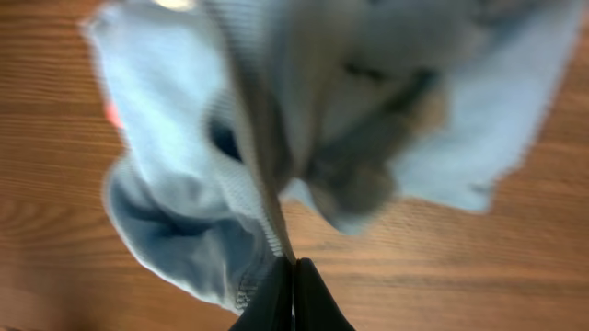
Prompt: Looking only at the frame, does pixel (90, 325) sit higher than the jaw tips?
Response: no

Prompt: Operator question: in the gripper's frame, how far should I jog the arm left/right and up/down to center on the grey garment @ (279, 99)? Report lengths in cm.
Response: left: 0.7, up: 3.7

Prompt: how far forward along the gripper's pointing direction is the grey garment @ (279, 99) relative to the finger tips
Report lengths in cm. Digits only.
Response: 8.5

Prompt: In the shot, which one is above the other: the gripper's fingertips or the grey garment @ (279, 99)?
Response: the grey garment @ (279, 99)

